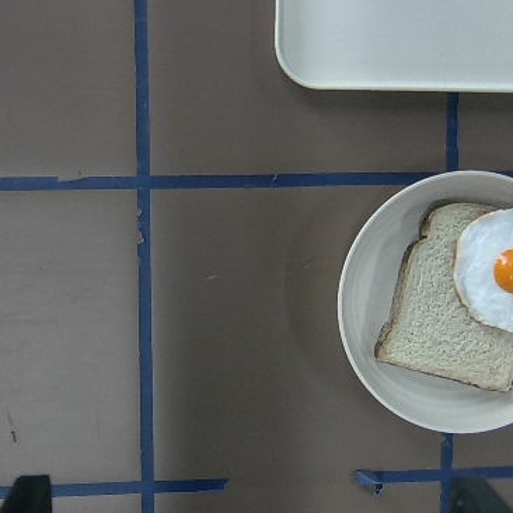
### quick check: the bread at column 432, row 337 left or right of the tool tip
It's right for the bread at column 432, row 337.

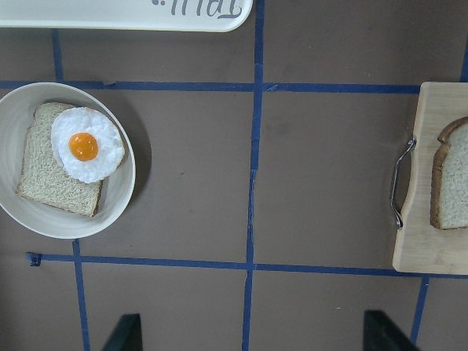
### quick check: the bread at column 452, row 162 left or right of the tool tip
It's right for the bread at column 452, row 162.

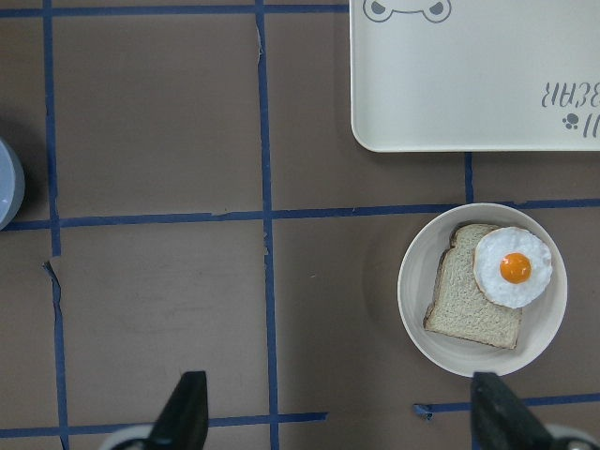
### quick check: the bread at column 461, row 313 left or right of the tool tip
It's right for the bread at column 461, row 313.

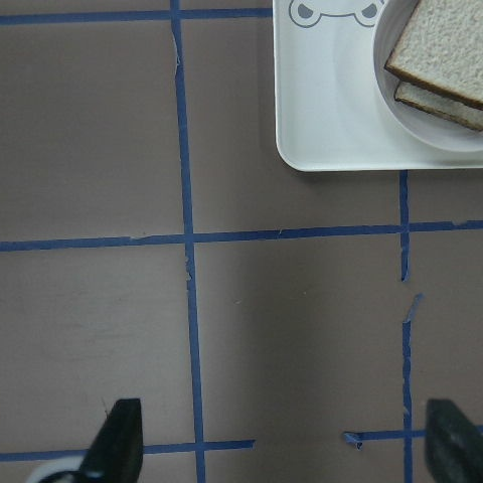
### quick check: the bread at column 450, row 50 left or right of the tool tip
It's right for the bread at column 450, row 50.

